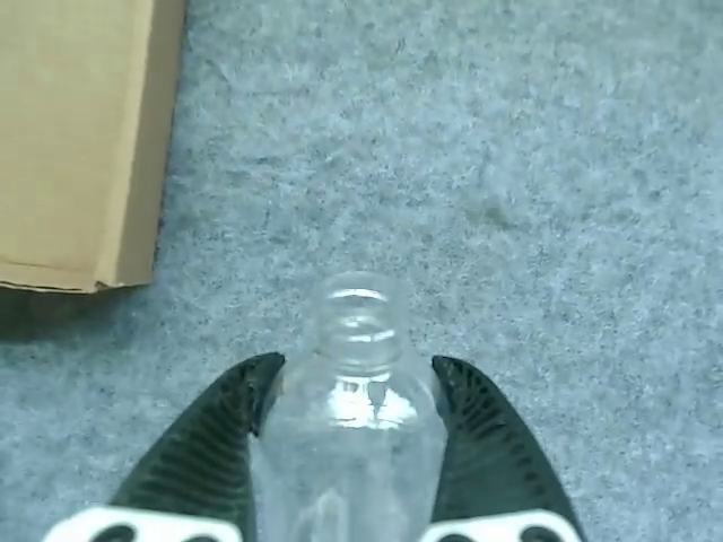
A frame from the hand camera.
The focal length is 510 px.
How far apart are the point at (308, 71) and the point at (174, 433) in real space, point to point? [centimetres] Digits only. 14.6
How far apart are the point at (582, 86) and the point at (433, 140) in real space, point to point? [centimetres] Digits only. 6.6
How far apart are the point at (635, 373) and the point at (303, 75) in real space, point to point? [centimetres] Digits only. 17.8
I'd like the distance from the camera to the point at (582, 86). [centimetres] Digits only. 20.8
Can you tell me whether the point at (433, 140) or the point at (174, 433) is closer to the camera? point at (174, 433)
